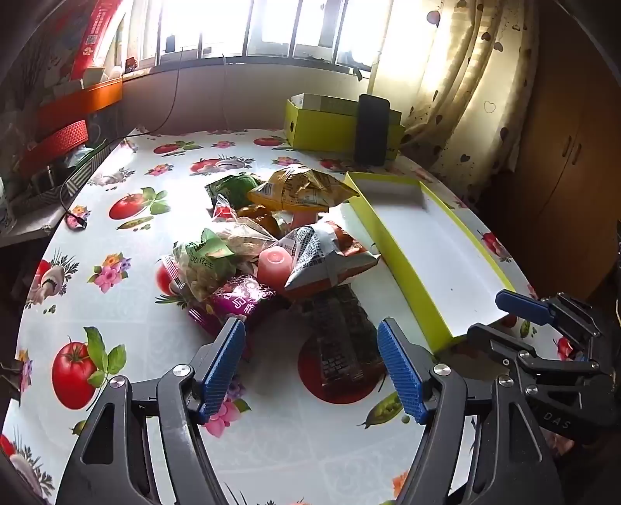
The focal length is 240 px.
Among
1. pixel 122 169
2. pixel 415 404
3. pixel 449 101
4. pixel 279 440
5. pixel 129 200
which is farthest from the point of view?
pixel 449 101

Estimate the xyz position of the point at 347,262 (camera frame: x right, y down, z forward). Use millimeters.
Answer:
(31, 1, 187)

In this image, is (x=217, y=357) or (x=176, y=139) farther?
(x=176, y=139)

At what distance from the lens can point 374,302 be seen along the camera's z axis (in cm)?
22.7

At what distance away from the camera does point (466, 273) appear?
27.5 centimetres

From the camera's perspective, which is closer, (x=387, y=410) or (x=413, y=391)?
(x=413, y=391)

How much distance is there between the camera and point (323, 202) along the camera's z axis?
231 millimetres

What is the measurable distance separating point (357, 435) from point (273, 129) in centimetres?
68.4

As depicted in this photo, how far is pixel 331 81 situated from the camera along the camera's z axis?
1.965ft

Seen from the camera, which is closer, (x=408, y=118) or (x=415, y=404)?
(x=415, y=404)

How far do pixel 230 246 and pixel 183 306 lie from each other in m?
0.071

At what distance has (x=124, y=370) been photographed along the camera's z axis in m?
0.135

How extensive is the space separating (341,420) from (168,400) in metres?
0.134

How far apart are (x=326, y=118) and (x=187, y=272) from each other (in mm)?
431

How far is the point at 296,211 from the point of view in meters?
0.244

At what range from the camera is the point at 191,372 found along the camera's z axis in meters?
0.070

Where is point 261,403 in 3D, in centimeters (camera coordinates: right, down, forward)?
(-3.4, 10.3, 14.7)

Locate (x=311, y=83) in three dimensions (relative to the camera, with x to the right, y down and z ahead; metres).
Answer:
(0.010, -0.552, 0.594)

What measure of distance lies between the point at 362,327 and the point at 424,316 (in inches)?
2.72

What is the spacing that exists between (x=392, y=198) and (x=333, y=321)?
10.93 inches

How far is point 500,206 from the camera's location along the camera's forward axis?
2.587 feet

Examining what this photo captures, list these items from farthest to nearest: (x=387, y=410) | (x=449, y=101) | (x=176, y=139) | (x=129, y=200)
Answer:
(x=449, y=101)
(x=176, y=139)
(x=129, y=200)
(x=387, y=410)

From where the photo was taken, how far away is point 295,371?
0.169 meters
